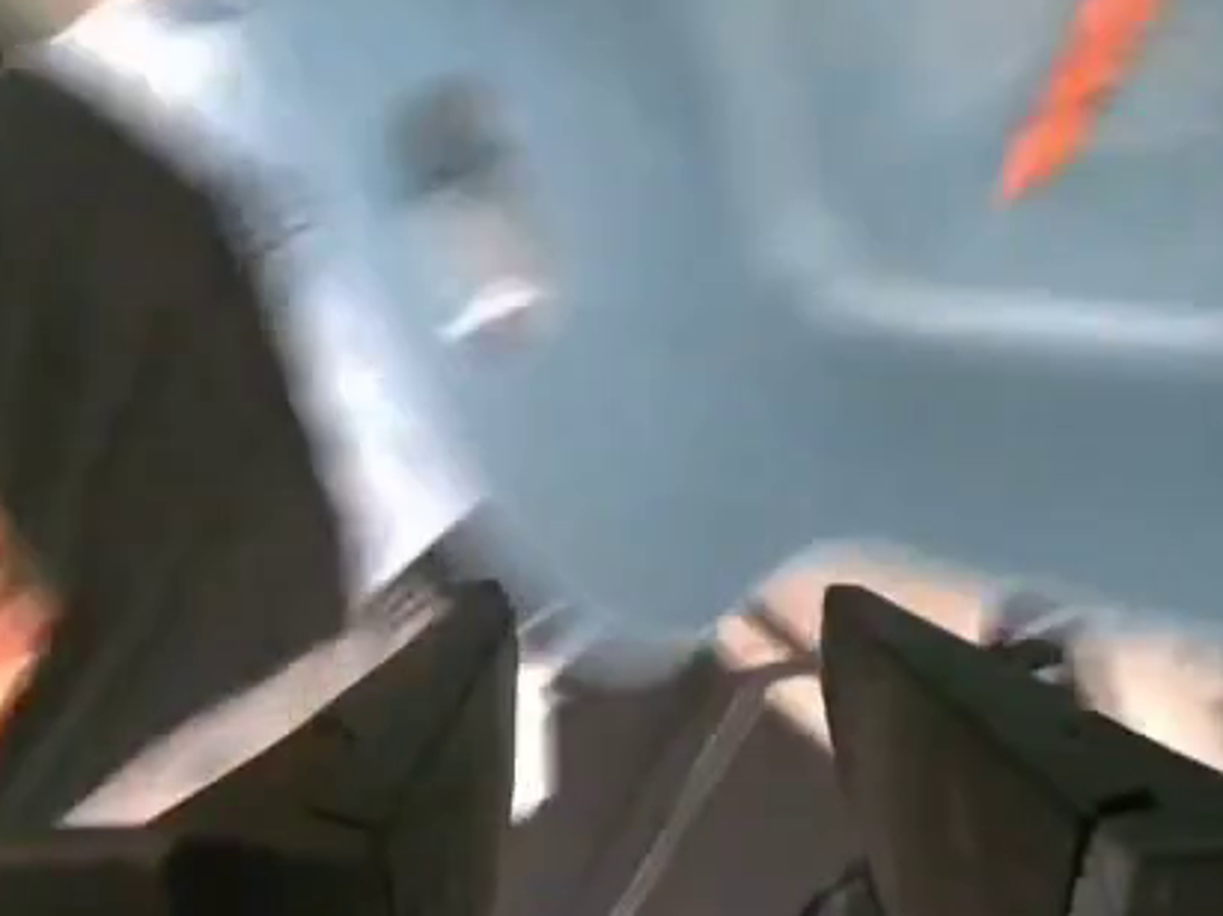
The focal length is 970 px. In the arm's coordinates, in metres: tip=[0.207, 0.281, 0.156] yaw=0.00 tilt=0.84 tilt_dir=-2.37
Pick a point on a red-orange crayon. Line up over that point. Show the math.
Red-orange crayon: pixel (1087, 60)
Where the gripper would land: (1159, 59)
Gap right in the image ~ -0.012 m
Gap up in the image ~ -0.005 m
Image right, in the arm's axes = (cos(yaw), sin(yaw)) = (cos(0.00), sin(0.00)) = (1.000, 0.000)
Image up, in the arm's axes = (-sin(yaw), cos(yaw)) = (0.000, 1.000)
Move = gap right * image right + gap up * image up = -0.012 * (1.000, 0.000) + (-0.005) * (0.000, 1.000) = (-0.012, -0.005) m
Goal = tip + move = (0.207, 0.281) + (-0.012, -0.005) = (0.195, 0.276) m
Distance to move = sqrt((-0.012)**2 + (-0.005)**2) = 0.013 m
Lined up before the move (within 0.02 m)? 0.013 < 0.02, so yes
